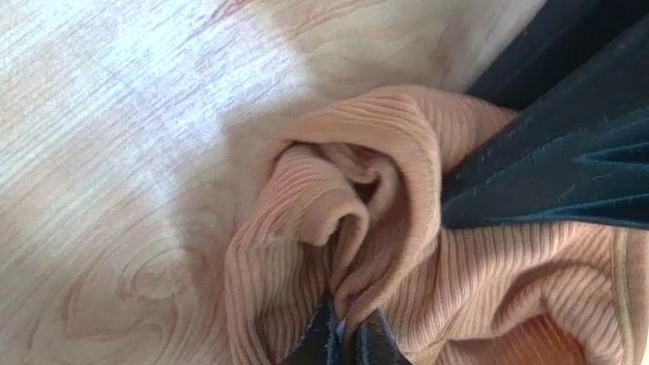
The left/right displacement of the ribbed brown cloth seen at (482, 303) relative to the tool tip is 31 millimetres right.
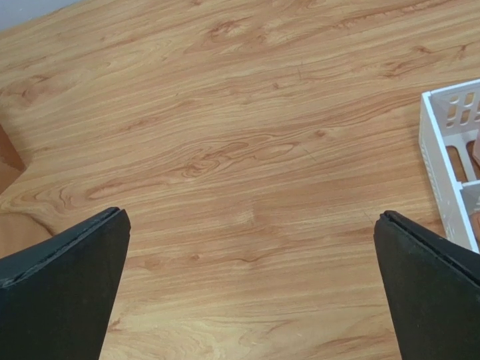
The left/right displacement of the white basket seen at (435, 134) relative to the tool tip is 140 millimetres right.
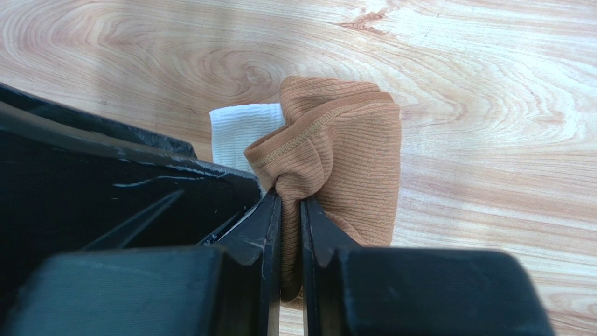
The left/right displacement of the underwear seen at (343, 150) relative to the tool tip is 21 millimetres right.
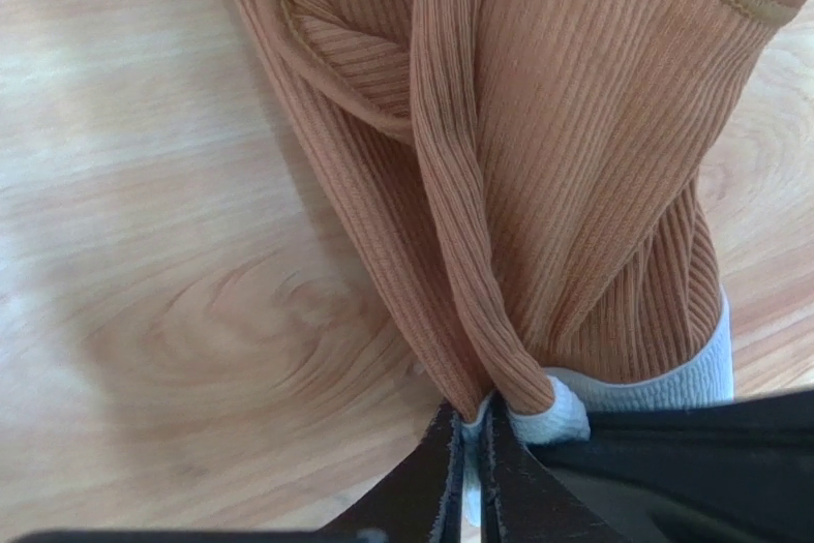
The left/right displacement of the brown underwear seen at (551, 182) relative to the tool tip is 14 millimetres right.
